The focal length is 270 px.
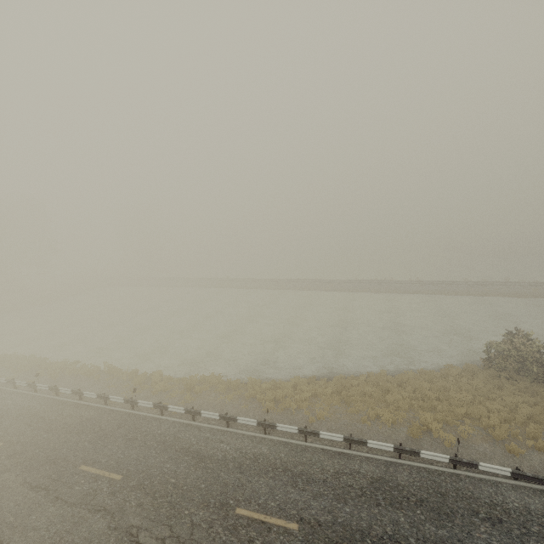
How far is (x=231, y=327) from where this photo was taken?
1163 inches

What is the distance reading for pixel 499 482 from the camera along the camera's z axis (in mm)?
10250

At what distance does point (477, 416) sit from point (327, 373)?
8342 millimetres

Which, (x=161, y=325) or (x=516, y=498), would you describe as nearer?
(x=516, y=498)

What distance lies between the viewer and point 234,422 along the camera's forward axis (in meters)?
13.4

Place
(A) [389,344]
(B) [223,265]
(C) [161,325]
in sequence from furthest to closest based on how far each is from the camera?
(B) [223,265], (C) [161,325], (A) [389,344]

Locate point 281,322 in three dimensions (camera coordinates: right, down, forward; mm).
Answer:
(1080, 5587, 30047)

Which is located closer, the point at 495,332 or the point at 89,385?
the point at 89,385

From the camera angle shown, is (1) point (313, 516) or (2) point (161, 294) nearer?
(1) point (313, 516)

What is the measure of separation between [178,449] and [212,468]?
2179 mm

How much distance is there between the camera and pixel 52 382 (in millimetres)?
19297

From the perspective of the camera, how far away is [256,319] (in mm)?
31797

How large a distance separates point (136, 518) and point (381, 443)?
9.66 m

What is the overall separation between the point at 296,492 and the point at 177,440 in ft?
20.3

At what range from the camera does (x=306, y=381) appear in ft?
57.3

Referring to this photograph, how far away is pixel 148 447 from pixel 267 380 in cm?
801

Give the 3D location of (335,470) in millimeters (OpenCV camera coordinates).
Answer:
(2575, 8072, 11062)

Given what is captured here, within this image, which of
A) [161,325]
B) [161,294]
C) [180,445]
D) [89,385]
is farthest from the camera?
[161,294]

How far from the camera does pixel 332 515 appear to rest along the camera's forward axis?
9.33m
